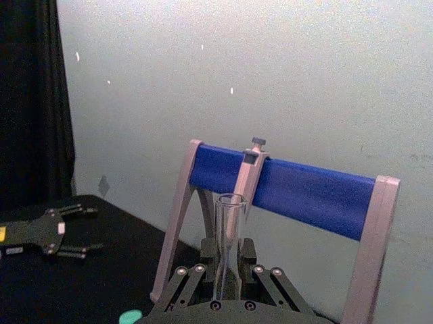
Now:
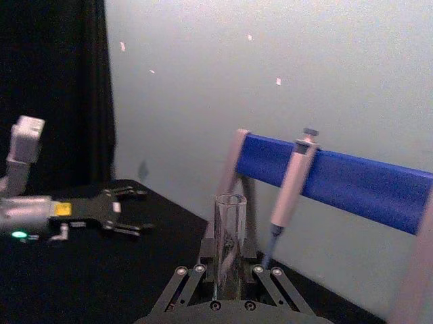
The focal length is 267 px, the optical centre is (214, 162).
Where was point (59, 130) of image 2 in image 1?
[8, 146]
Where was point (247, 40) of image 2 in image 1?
[200, 50]
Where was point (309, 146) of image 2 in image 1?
[257, 156]
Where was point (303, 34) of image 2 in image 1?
[252, 42]
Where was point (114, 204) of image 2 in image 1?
[59, 225]
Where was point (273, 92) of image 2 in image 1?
[225, 102]
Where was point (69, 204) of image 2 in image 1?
[4, 229]
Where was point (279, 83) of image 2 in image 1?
[230, 93]
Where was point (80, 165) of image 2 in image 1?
[34, 183]
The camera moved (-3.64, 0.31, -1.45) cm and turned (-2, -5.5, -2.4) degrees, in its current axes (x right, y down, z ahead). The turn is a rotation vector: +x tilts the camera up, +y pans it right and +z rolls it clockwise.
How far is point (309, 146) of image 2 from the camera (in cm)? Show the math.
Match in image 1: (257, 156)
Lens distortion: small
Corrected for the turn = (257, 156) rotated by (2, 5.5, 2.4) degrees = (284, 149)
Shift in x = 284 - 309 = -25 px
Pixels from centre = 284 - 214 = 70 px
Depth = (focal length × move right - pixels from centre × move ahead) / shift = (267 × (-3.64) - 70 × (-1.45)) / (-25) = (-971.88 - (-101.5)) / (-25) = -870.38 / (-25) = 34.8 cm
